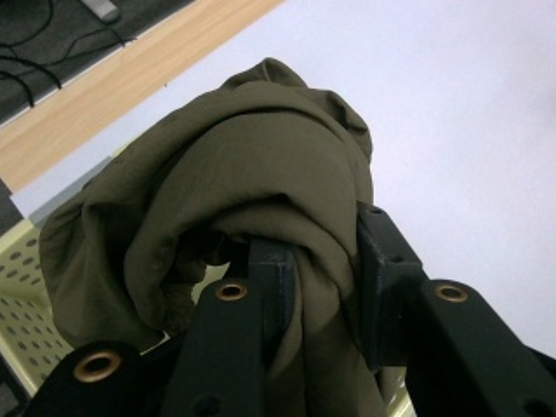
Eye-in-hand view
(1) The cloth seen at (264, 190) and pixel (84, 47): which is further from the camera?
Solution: Measured from the camera, the farther of the cloth seen at (264, 190) and pixel (84, 47) is pixel (84, 47).
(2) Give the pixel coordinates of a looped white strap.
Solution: This photo doesn't show any looped white strap.
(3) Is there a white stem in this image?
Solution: Nope
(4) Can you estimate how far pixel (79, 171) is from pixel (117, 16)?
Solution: A straight line from pixel (117, 16) to pixel (79, 171) would be 124.3 cm long.
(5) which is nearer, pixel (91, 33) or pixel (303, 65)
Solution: Measured from the camera, the closer of pixel (91, 33) and pixel (303, 65) is pixel (303, 65).
